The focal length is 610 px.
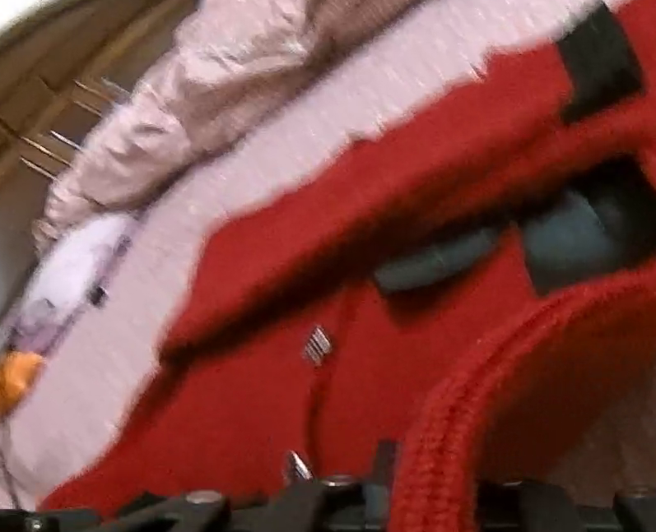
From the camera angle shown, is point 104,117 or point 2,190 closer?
point 2,190

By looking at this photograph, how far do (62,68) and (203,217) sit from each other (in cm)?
126.5

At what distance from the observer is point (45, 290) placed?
1153 mm

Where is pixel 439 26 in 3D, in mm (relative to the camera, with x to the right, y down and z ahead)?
(114, -261, 622)

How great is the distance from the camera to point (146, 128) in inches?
42.68

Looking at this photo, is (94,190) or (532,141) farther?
(94,190)

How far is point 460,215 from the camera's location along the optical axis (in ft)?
0.961

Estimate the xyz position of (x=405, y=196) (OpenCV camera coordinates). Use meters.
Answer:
(0.039, -0.035, 0.311)

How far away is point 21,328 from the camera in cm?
117.4

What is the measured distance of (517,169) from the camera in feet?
0.879

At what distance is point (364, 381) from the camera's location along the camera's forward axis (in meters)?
0.285

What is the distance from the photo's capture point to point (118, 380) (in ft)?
1.944

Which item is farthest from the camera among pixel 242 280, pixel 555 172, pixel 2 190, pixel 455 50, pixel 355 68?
pixel 2 190

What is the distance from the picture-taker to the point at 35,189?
1.486 metres

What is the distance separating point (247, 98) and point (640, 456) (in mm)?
829

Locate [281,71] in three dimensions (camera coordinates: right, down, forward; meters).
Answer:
(-0.072, -0.280, 0.853)

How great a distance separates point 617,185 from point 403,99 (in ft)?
1.119

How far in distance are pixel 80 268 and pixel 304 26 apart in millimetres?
627

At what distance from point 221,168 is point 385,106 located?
41.0 cm

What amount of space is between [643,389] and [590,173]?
106mm

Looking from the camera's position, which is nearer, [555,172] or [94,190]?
[555,172]

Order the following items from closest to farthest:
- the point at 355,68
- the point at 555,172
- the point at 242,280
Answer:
the point at 555,172 < the point at 242,280 < the point at 355,68

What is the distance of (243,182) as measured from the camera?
759mm
